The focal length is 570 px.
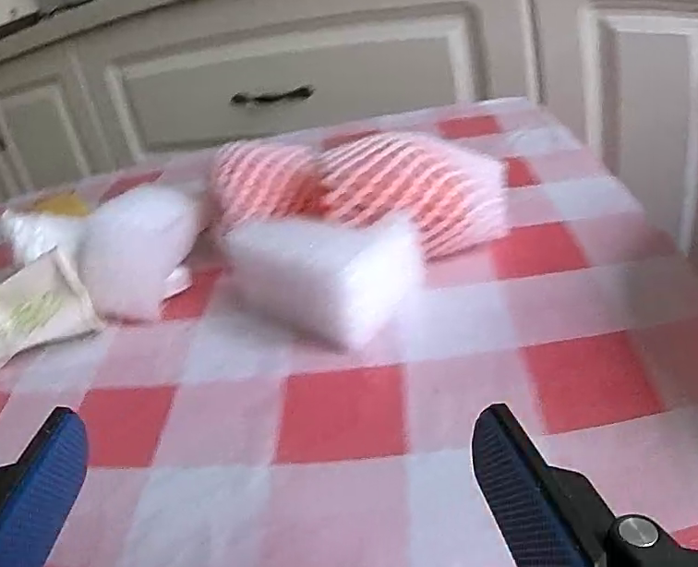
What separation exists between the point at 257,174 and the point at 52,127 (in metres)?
0.873

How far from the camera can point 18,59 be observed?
908mm

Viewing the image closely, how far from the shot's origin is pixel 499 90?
661mm

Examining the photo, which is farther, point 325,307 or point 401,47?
point 401,47

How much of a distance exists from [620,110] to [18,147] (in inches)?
45.16

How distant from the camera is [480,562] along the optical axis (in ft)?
0.590

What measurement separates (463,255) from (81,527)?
257 millimetres

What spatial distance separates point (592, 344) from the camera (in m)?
0.258

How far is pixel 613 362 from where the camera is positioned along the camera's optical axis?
246 millimetres

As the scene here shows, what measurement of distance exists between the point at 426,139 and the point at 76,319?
9.18 inches

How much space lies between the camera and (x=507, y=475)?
0.101 m

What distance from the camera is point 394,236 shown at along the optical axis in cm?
28.2

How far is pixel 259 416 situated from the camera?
0.258 metres

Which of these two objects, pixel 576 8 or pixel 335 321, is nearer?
pixel 335 321

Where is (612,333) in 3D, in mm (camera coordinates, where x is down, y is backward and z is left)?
(25, -262, -132)

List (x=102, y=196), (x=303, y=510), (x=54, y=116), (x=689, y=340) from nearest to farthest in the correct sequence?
(x=303, y=510) → (x=689, y=340) → (x=102, y=196) → (x=54, y=116)

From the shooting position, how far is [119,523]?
0.704 feet

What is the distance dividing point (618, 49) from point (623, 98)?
61mm

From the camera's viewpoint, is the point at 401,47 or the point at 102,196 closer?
the point at 102,196

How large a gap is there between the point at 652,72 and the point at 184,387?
2.004 feet

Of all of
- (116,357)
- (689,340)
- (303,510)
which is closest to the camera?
(303,510)

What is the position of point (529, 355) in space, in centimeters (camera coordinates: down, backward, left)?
(3.4, -26.1, -8.7)

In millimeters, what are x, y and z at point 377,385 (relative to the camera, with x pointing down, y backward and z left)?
(47, -263, -14)
